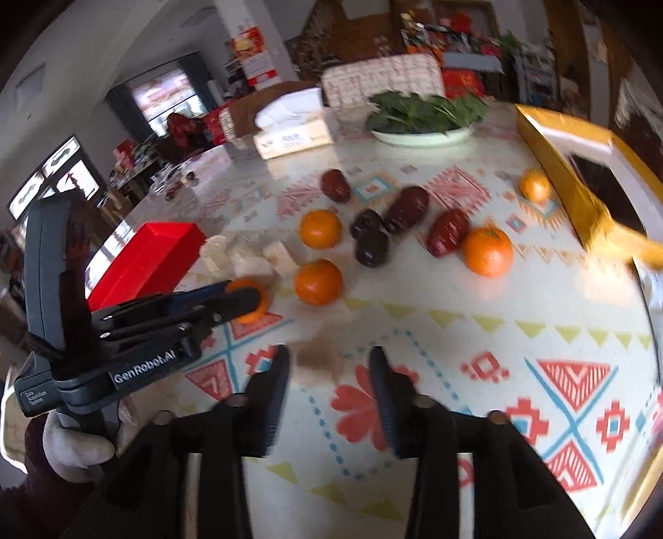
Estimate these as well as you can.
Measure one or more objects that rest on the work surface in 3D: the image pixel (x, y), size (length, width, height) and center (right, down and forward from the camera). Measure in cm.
dark purple fruit: [372, 246]; [2.6, 2.1, 2.3]; [3.2, -1.2, 18.8] cm

